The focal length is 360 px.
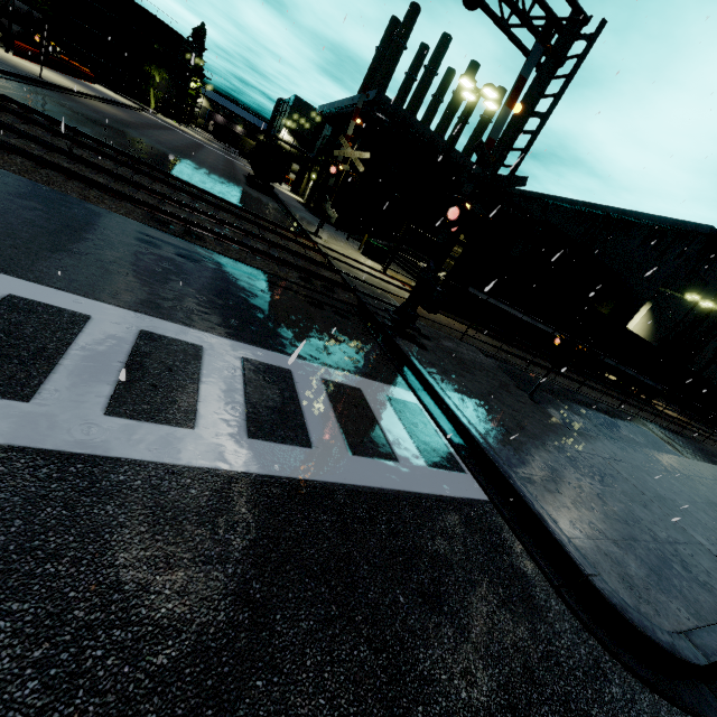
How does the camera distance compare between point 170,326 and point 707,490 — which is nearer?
point 170,326

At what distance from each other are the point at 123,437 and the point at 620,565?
6610 millimetres

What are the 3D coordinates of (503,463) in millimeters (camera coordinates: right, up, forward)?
(2499, -1804, 6176)

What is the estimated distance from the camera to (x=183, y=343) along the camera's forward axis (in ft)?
17.0

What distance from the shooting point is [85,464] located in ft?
9.72

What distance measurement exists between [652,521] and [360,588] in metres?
7.31

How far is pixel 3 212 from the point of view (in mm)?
5965

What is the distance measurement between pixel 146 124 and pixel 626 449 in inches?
1686

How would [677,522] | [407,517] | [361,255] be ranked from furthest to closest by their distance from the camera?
1. [361,255]
2. [677,522]
3. [407,517]

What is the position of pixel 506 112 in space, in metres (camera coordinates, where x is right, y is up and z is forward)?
(3.37, 5.59, 8.15)

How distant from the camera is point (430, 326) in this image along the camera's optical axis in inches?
538

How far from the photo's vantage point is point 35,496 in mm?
2582

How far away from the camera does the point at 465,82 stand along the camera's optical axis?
674 inches

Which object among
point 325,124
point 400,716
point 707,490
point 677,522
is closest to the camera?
point 400,716

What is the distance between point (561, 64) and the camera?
902cm

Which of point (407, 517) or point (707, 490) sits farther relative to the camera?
point (707, 490)

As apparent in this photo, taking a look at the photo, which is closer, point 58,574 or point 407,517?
point 58,574

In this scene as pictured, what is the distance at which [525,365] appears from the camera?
15836 millimetres

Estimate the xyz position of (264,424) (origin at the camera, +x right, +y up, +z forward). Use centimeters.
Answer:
(-117, -82, 450)

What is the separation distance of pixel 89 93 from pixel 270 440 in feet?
129

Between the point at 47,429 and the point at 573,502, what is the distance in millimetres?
7363

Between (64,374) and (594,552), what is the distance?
23.0 ft

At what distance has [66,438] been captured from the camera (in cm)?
308
